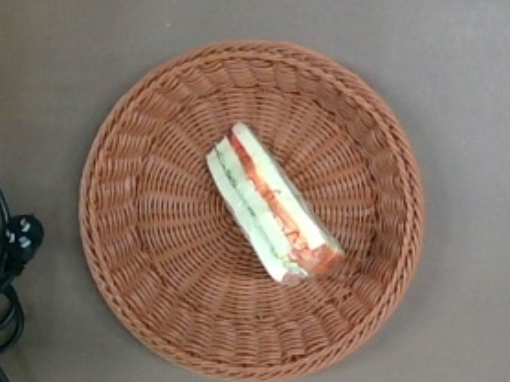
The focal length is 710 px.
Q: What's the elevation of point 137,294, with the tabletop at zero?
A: ~3.9 centimeters.
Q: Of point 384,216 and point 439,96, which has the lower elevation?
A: Point 439,96.
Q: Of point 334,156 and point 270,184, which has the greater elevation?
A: Point 270,184.
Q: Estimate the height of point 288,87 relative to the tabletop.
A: ~2.4 centimeters.
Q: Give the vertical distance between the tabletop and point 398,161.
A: ~5.1 centimeters.
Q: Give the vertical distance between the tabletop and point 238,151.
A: ~5.1 centimeters.
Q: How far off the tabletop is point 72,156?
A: ~0.0 centimeters.
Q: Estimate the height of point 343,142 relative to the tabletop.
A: ~1.6 centimeters.
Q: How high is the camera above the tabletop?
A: ~65.2 centimeters.
